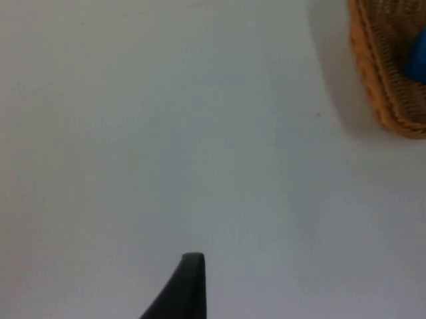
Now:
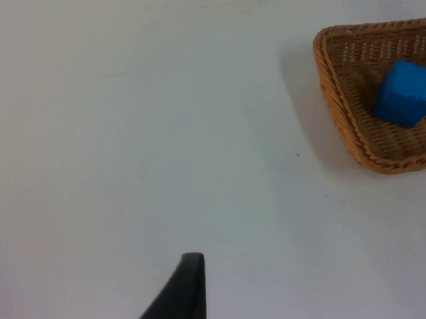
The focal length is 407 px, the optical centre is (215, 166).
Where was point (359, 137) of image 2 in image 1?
[388, 98]
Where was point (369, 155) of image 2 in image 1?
[397, 118]
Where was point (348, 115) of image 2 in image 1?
[379, 72]
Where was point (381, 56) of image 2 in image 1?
[418, 9]
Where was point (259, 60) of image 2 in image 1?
[285, 6]
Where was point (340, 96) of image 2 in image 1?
[372, 51]
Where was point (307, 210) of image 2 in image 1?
[324, 172]
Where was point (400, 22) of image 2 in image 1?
out of view
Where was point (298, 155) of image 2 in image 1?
[319, 113]
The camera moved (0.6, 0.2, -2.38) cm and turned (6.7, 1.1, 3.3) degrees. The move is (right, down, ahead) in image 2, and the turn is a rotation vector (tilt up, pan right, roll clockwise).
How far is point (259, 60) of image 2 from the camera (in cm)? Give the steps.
Same point in image 1: (285, 6)
Lens distortion: small
Without the rotation = (285, 6) rotated by (-6.7, -1.1, -3.3) degrees = (267, 56)
Shift in x = 267 - 259 = 8 px, too small to triangulate
Depth by eye ≈ 55.1 cm
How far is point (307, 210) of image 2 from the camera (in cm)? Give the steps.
Same point in image 1: (324, 172)
Lens distortion: small
Without the rotation = (324, 172) rotated by (-6.7, -1.1, -3.3) degrees = (318, 214)
Shift in x = 318 - 307 = 11 px
Pixels from centre = 318 - 215 = 103 px
Depth = (focal length × move right - pixels from centre × move ahead) / shift = (407 × 0.6 - 103 × (-2.38)) / 11 = (244.2 - (-245.14)) / 11 = 489.34 / 11 = 44.5 cm
